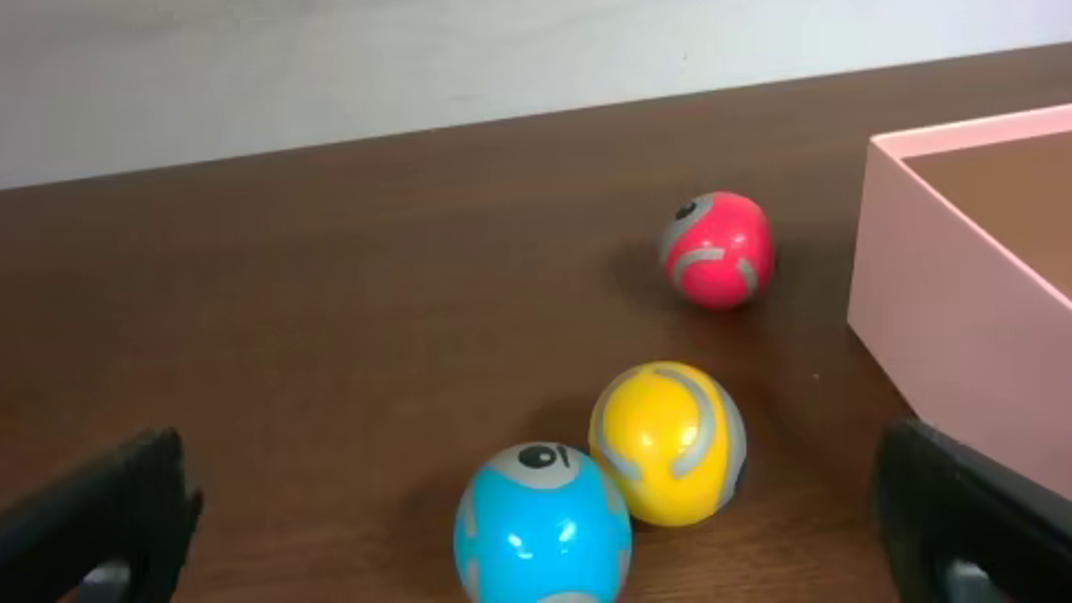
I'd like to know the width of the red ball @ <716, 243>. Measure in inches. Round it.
2
